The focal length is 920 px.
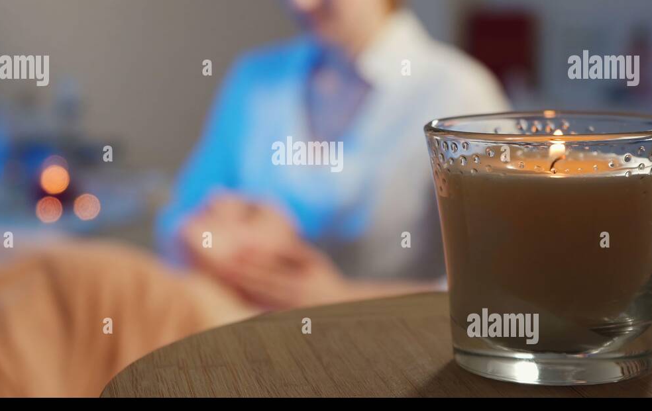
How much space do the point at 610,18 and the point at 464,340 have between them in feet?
8.73

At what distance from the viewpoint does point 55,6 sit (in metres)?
2.52

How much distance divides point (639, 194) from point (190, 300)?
166 centimetres

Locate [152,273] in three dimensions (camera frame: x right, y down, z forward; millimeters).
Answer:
(-381, 148, 2014)

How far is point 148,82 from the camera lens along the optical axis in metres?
2.58

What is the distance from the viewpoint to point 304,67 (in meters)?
2.62

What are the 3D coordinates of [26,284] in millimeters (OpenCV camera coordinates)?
(-619, 163, 1895)

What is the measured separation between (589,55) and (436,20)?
59 cm

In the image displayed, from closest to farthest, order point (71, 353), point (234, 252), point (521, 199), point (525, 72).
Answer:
point (521, 199) → point (71, 353) → point (234, 252) → point (525, 72)

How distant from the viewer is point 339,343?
0.61m

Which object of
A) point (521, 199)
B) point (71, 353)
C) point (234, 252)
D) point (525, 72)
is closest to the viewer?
point (521, 199)

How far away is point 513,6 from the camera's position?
9.99 feet

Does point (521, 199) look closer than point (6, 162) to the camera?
Yes

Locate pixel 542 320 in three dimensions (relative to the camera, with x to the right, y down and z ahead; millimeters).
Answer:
(122, 65, 525)

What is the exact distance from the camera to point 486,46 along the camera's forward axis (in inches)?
114

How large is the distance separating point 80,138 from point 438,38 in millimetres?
1087

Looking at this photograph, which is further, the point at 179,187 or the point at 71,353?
the point at 179,187

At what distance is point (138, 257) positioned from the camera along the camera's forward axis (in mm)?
2560

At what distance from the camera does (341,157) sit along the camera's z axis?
8.45 ft

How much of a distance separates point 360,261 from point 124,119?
2.56ft

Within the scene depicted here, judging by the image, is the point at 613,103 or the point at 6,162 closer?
the point at 6,162

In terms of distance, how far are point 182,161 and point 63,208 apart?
1.17ft

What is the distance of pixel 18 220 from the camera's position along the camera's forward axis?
8.11 feet
